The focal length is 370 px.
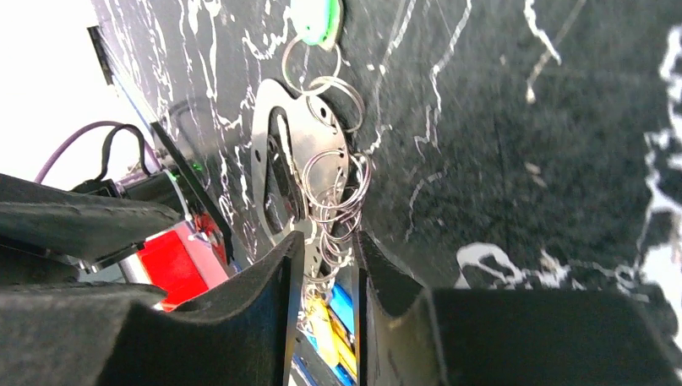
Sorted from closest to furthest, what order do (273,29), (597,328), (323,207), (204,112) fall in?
(597,328)
(273,29)
(323,207)
(204,112)

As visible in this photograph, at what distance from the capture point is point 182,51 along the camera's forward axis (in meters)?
0.264

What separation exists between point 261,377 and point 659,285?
88 mm

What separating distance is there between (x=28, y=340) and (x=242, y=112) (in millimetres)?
198

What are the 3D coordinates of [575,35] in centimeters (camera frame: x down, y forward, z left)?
(-3.1, 7.1, -4.6)

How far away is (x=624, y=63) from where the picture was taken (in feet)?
0.218

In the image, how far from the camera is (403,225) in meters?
0.138

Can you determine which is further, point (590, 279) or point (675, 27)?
point (590, 279)

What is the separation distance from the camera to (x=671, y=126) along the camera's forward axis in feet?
0.212

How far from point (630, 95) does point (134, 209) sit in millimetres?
180

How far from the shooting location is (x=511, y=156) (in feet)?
0.301

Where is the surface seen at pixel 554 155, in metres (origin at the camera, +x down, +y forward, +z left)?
(-0.009, 0.083, -0.049)

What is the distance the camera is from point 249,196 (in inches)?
10.58

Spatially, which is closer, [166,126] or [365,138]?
[365,138]

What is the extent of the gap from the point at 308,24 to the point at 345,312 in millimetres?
148

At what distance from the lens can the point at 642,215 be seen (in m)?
0.073

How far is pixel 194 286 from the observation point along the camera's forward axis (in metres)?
0.656

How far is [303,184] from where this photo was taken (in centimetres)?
18.6

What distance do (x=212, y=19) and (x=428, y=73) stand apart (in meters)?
0.151

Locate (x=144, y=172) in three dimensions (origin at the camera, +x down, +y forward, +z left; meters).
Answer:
(-0.024, 0.439, 0.235)

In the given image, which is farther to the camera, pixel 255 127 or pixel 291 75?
pixel 255 127

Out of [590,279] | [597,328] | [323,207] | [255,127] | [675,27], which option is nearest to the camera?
[597,328]

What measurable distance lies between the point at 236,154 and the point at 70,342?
0.232 metres
